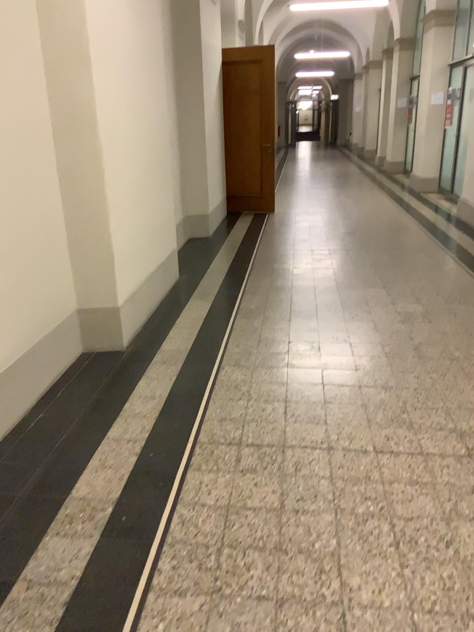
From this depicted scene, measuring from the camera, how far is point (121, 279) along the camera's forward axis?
11.4 ft

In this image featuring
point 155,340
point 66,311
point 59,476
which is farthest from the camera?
point 155,340

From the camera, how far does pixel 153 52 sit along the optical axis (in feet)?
13.3

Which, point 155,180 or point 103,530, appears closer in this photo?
point 103,530

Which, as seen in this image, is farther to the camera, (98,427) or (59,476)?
(98,427)

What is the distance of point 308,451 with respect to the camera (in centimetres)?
234

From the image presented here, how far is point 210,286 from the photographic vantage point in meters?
4.51

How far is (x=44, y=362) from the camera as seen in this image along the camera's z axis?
2893 millimetres

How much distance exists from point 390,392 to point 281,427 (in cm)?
70

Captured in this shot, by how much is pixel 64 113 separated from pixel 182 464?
79.0 inches

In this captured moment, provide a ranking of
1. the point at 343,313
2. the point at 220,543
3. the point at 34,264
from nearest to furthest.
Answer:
1. the point at 220,543
2. the point at 34,264
3. the point at 343,313

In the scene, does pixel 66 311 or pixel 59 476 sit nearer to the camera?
pixel 59 476

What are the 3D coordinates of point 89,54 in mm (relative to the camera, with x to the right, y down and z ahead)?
(-801, -1388, 2859)

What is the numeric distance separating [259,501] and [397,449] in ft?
2.34

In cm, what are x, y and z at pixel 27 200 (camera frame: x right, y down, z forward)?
(-106, -56, 267)

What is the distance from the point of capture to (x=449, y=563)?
1.74 meters

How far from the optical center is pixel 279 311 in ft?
13.0

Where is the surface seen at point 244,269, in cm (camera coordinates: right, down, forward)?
(8, -37, 489)

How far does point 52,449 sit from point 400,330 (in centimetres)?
238

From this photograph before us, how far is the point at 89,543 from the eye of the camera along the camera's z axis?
6.05 ft

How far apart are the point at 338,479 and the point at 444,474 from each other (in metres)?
0.44

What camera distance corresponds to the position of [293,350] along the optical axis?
3350 mm

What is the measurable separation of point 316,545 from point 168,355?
1.74m
